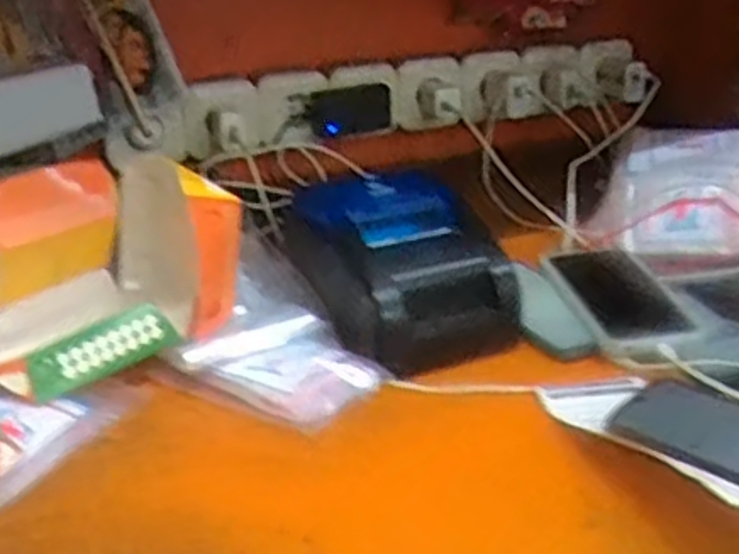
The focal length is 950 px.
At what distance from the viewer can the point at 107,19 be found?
97.5 cm

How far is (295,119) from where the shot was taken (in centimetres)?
107.8

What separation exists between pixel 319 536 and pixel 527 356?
0.267m

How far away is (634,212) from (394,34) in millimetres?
500

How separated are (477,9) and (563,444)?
0.737 meters

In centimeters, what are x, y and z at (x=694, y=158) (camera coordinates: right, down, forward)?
(30.9, -11.3, 89.1)

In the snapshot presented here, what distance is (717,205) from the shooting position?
2.613 ft

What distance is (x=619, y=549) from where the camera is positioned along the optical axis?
50.7cm

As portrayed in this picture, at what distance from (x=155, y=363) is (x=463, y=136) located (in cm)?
50.9

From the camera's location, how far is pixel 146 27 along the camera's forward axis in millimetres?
967

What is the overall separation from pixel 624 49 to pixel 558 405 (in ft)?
2.264

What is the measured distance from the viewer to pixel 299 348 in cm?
68.0

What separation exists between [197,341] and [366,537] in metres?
0.226

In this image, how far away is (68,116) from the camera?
93.3 cm

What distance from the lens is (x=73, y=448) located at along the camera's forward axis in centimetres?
62.0

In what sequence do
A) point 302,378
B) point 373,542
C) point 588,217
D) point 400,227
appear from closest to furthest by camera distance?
point 373,542, point 302,378, point 400,227, point 588,217

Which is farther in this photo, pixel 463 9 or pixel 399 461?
pixel 463 9

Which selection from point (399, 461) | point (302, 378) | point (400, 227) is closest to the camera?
point (399, 461)

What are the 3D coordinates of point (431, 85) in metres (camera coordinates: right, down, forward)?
(0.075, -0.230, 1.135)

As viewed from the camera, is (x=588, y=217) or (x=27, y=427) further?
(x=588, y=217)

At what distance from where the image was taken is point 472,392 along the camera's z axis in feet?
2.146

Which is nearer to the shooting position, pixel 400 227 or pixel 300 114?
pixel 400 227

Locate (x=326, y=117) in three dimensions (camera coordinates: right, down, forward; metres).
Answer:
(-0.049, -0.183, 1.089)
